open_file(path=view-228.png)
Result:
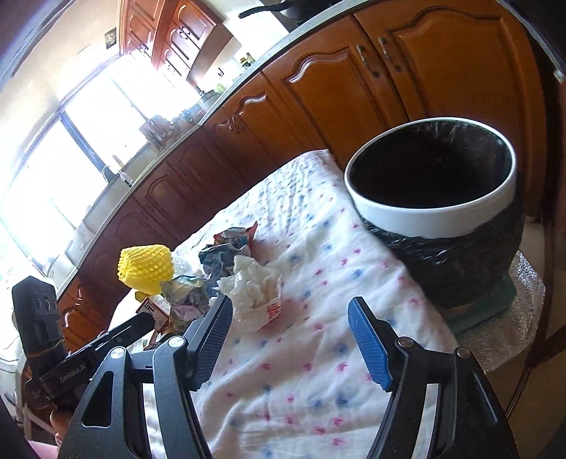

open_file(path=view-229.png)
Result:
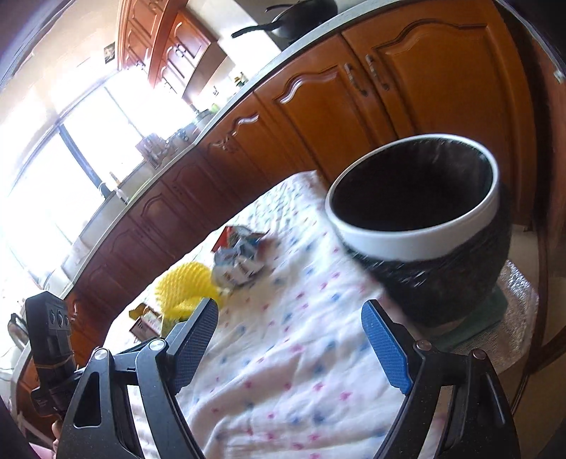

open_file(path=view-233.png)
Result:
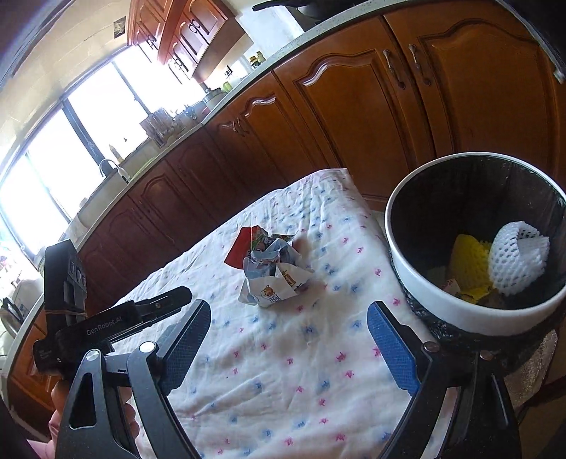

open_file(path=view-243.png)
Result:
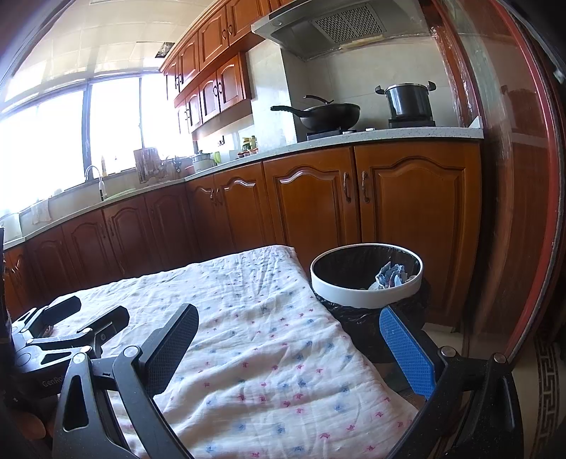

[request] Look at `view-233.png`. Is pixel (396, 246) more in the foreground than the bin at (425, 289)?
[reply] no
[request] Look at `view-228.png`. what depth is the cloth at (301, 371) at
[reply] 15.0 cm
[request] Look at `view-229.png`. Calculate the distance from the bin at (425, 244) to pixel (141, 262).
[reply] 173.6 cm
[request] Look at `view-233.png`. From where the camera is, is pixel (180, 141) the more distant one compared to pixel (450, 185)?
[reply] yes
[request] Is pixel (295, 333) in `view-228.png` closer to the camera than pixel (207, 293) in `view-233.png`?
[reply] yes
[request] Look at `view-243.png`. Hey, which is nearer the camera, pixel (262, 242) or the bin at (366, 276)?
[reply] the bin at (366, 276)
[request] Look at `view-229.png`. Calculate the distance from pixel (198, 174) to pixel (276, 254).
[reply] 148.3 cm
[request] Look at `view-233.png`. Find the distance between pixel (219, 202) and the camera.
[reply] 154.7 cm
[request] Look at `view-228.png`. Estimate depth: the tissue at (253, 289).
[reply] 18.7 cm
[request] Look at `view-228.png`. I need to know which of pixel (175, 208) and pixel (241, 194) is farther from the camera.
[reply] pixel (241, 194)
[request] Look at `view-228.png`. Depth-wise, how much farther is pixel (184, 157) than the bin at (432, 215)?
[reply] 126.1 cm
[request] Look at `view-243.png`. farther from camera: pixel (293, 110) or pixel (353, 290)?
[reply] pixel (293, 110)
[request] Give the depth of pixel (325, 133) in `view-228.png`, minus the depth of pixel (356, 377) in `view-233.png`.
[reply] 66.9 cm
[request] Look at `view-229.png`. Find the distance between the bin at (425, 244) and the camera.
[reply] 14.3 cm
